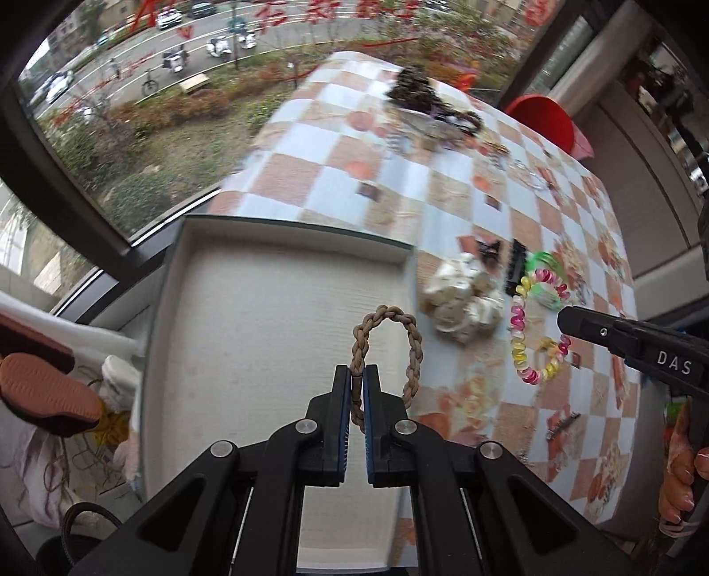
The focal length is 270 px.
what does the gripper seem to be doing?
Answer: moving a braided loop to or from a box
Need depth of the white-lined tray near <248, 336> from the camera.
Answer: 21.6 centimetres
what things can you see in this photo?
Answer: there's a checked tablecloth, a shallow box, a braided brown loop, a beaded bracelet, a shiny cream scrunchie-like bundle, some other small accessories, a red container, slippers and a street outside the window.
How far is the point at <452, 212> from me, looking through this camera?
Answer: 30.5 centimetres
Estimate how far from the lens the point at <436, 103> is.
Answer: 34.4 centimetres
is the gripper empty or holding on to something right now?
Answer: it's closed on something, with a brown braided loop held between its tips.
